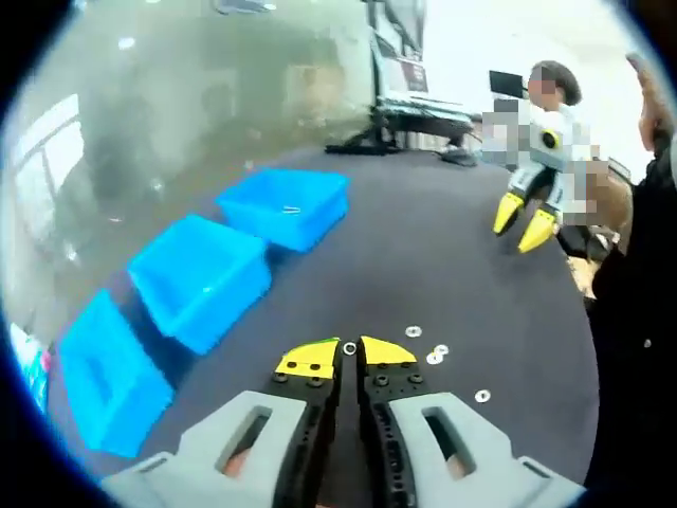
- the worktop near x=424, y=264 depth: 230 millimetres
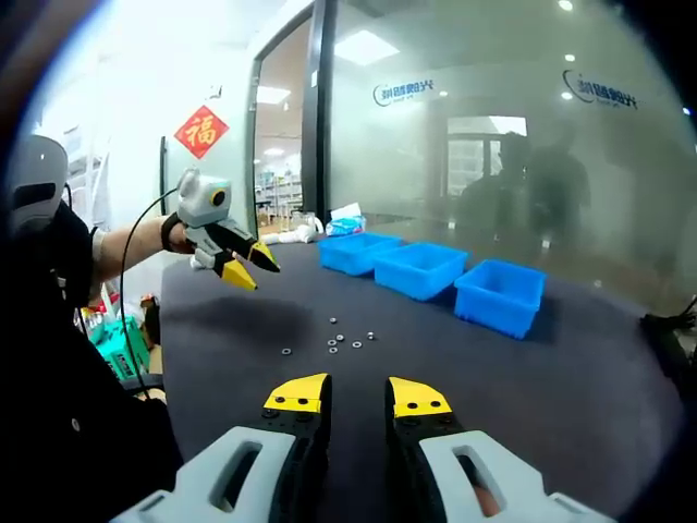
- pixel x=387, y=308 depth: 324 millimetres
